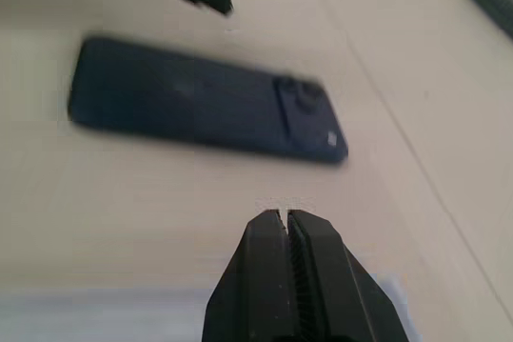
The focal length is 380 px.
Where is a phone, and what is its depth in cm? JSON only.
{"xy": [201, 85], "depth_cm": 22.9}
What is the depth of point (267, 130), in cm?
22.5
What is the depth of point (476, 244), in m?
0.25
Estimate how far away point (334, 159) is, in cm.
23.6
